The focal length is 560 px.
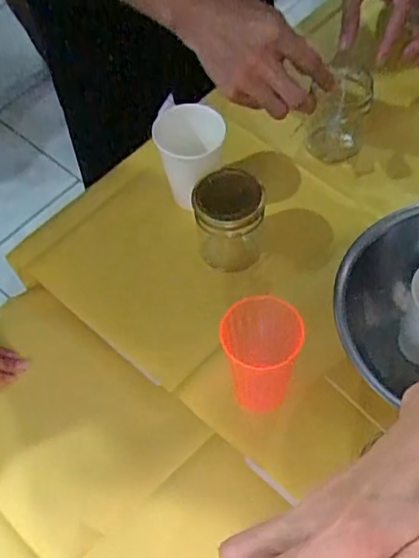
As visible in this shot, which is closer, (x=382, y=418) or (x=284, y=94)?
(x=382, y=418)

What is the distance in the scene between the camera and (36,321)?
633 mm

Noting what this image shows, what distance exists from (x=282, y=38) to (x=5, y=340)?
0.415 metres

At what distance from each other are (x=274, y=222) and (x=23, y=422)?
0.349m

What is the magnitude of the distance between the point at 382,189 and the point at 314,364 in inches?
9.60

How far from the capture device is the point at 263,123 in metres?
0.711

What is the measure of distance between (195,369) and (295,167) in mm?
279

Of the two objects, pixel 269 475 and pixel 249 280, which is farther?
pixel 249 280

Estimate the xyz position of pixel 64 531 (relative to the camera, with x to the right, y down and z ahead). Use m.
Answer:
(-0.142, 0.245, 0.505)

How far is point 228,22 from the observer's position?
0.567 meters

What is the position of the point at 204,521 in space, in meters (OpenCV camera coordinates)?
(-0.006, 0.238, 0.507)

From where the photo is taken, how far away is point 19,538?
505 mm

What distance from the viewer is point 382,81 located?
0.779m

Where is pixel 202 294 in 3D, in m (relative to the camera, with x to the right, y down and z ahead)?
(-0.007, 0.023, 0.606)

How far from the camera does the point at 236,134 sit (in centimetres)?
71.1

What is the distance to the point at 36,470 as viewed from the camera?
1.782ft

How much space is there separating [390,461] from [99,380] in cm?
39.8

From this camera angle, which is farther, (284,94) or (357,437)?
(284,94)

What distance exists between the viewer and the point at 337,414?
524 millimetres

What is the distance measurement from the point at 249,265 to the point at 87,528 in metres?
0.321

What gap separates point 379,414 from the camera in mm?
523
